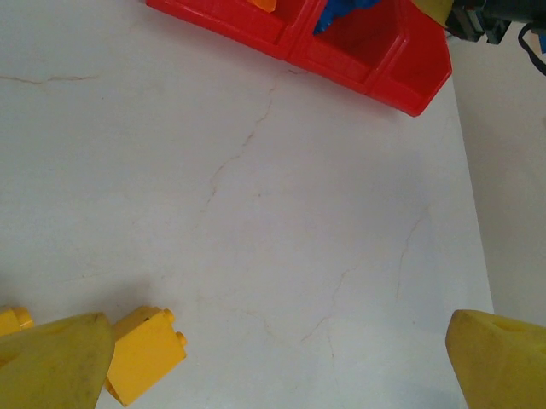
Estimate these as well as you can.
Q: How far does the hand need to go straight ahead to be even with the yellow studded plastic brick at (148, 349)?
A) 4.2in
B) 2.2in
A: B
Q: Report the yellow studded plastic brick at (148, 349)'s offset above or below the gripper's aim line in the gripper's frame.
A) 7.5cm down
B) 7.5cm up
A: A
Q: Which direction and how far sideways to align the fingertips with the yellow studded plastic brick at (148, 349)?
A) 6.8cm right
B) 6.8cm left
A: B
